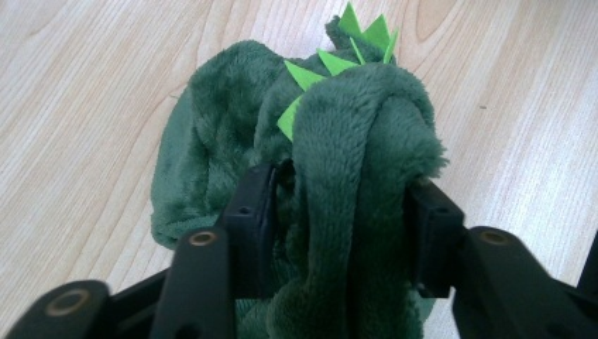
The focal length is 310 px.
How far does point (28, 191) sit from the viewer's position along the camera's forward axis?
182mm

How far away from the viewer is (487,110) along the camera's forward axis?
0.591ft

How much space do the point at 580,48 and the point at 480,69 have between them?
0.201ft

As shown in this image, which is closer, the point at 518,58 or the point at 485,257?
the point at 485,257

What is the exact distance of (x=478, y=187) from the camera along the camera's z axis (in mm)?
175

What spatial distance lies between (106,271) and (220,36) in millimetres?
156

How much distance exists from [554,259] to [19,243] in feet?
1.006

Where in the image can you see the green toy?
(332, 163)

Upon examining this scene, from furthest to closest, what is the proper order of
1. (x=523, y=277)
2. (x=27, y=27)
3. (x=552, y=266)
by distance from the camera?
(x=27, y=27), (x=552, y=266), (x=523, y=277)

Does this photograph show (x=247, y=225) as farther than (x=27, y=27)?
No

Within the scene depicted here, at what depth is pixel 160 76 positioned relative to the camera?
0.189 m

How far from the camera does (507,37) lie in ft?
0.608

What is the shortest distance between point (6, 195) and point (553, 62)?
0.338 metres

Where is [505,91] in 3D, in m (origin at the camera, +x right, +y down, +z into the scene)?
(0.123, -0.047, 0.181)

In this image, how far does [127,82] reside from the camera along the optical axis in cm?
18.9

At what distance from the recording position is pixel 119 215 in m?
0.179

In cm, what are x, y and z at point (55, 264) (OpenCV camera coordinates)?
(-14.1, 5.5, 17.6)

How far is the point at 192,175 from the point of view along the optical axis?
0.458 ft
